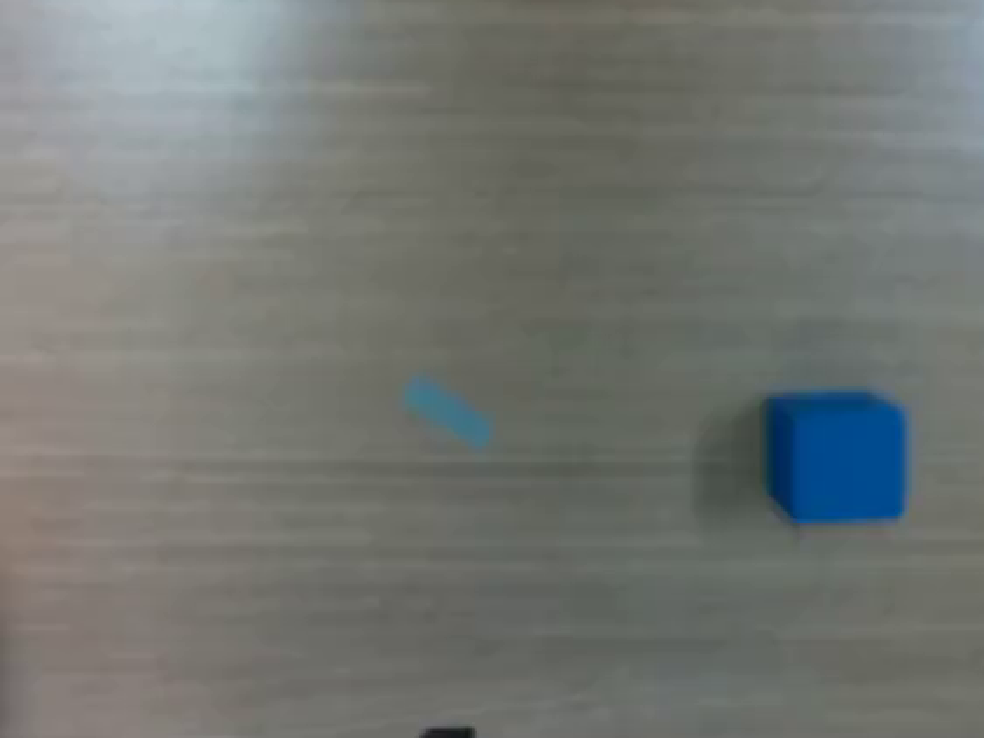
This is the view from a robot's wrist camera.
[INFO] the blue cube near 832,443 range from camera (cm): 23.9
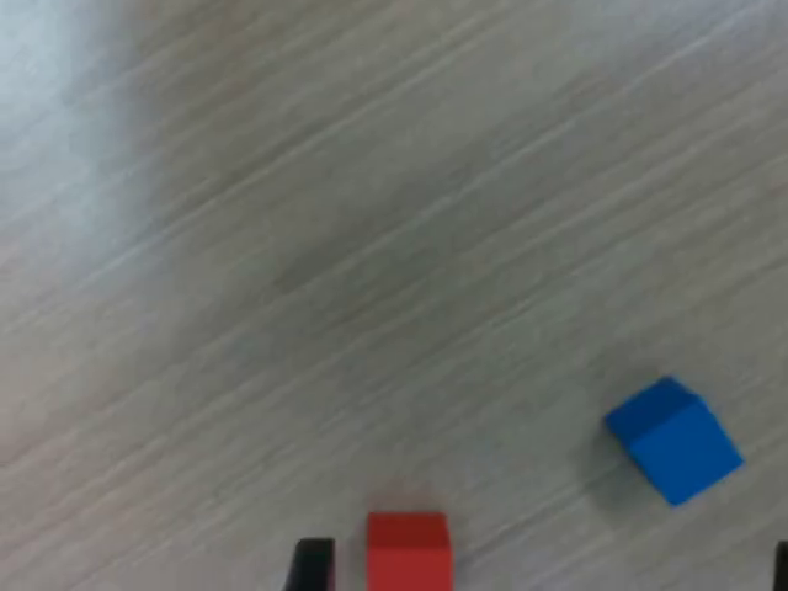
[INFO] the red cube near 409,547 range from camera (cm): 22.6
